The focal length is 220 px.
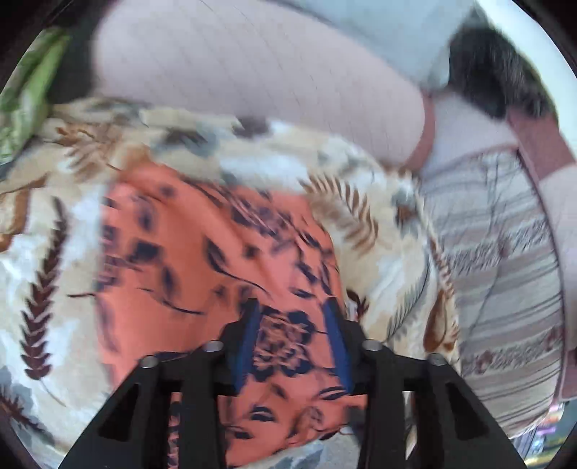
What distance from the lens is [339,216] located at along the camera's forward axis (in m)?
0.33

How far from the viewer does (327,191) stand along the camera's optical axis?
329 mm

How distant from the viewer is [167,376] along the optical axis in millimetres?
64

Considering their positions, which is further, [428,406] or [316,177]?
[316,177]

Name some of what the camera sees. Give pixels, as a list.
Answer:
- pale pink cushion [252, 79]
- striped cushion [505, 260]
- leaf-print blanket [382, 267]
- orange floral garment [202, 260]

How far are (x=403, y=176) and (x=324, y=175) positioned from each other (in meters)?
0.24

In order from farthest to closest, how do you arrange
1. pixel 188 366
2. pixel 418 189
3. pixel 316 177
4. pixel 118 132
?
pixel 418 189, pixel 316 177, pixel 118 132, pixel 188 366

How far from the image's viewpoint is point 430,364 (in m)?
0.06

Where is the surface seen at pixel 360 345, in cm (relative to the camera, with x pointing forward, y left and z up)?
(8.1, -2.9, -4.1)

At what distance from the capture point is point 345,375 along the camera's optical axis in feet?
0.24

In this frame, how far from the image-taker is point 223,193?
0.21 m

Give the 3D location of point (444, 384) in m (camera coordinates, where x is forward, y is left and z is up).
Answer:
(0.053, -0.055, -0.049)

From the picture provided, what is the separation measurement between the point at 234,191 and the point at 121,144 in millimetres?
172

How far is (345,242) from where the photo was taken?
1.056 feet

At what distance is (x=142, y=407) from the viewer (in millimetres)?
45

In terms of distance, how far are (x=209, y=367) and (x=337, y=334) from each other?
0.182ft

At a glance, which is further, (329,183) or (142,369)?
(329,183)
